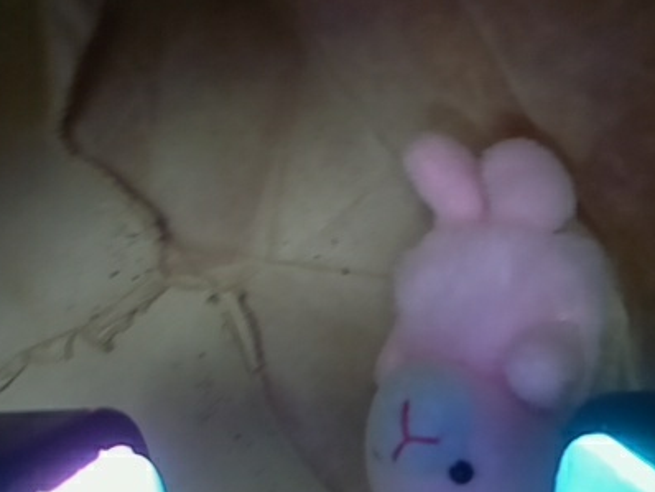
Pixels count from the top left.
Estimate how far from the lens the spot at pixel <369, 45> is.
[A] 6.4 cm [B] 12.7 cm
[B]
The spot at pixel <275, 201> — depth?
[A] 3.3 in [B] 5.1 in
[B]
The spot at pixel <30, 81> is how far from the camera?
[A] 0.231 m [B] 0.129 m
[B]
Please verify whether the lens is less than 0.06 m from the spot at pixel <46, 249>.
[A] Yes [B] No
[B]
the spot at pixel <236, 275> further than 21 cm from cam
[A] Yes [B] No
[B]
